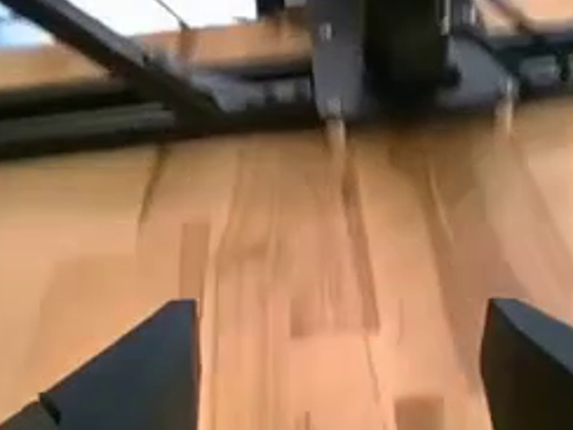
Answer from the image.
Looking at this photo, what's the depth of the spot at pixel (1, 372)?
Answer: 36.9 centimetres
Give the depth of the spot at pixel (534, 153) relative to the camera.
Answer: 45.4 centimetres
Depth to the spot at pixel (149, 118), please.
Answer: 50.6 centimetres
